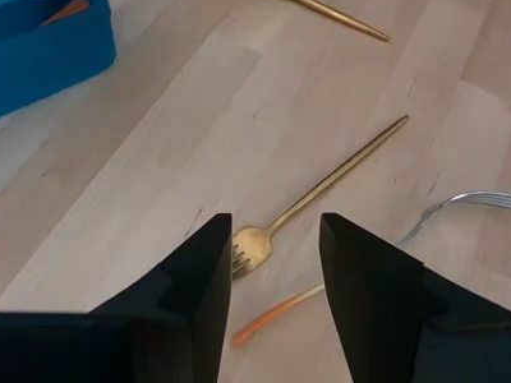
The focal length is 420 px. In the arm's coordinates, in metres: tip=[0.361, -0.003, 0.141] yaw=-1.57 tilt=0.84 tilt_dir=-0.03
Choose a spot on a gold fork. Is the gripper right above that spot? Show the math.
Gold fork: pixel (327, 179)
Going straight down, the gripper lands at: (245, 311)
Gap right in the picture ≈ 0.055 m
Gap up in the picture ≈ 0.082 m
Picture right, in the arm's axes = (cos(yaw), sin(yaw)) = (cos(-1.57), sin(-1.57)) = (0.001, -1.000)
Picture up, in the arm's axes = (-sin(yaw), cos(yaw)) = (1.000, 0.001)
Move = gap right * picture right + gap up * picture up = 0.055 * (0.001, -1.000) + 0.082 * (1.000, 0.001) = (0.082, -0.055) m
New position = tip + move = (0.361, -0.003) + (0.082, -0.055) = (0.443, -0.058) m
Length of the move = sqrt(0.082^2 + (-0.055)^2) = 0.099 m
Lined up (within 0.02 m)? 0.099 >= 0.02, so no
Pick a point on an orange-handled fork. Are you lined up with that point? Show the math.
Orange-handled fork: pixel (441, 206)
Going straight down, the gripper lands at: (245, 311)
Gap right in the picture ≈ 0.128 m
Gap up in the picture ≈ 0.064 m
Picture right, in the arm's axes = (cos(yaw), sin(yaw)) = (cos(-1.57), sin(-1.57)) = (0.001, -1.000)
Picture up, in the arm's axes = (-sin(yaw), cos(yaw)) = (1.000, 0.001)
Move = gap right * picture right + gap up * picture up = 0.128 * (0.001, -1.000) + 0.064 * (1.000, 0.001) = (0.064, -0.128) m
New position = tip + move = (0.361, -0.003) + (0.064, -0.128) = (0.425, -0.131) m
Length of the move = sqrt(0.064^2 + (-0.128)^2) = 0.143 m
Lined up (within 0.02 m)? 0.143 >= 0.02, so no
